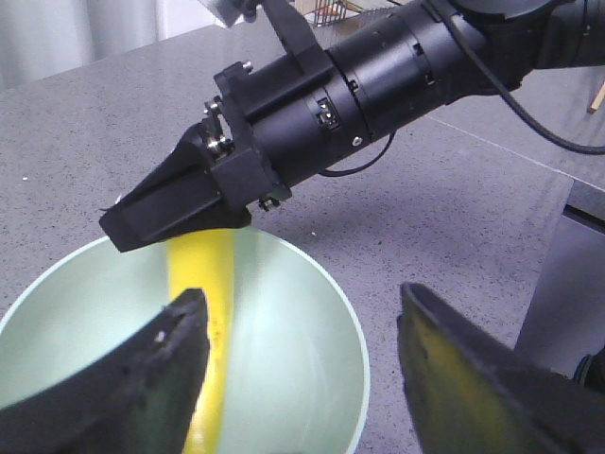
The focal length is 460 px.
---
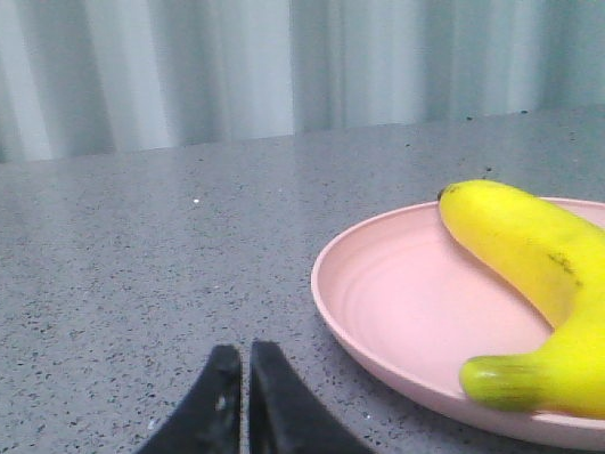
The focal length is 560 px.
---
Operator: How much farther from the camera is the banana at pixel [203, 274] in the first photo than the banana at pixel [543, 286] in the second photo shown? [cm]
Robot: 4 cm
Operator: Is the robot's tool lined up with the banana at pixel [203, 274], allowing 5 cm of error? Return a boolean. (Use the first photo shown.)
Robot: false
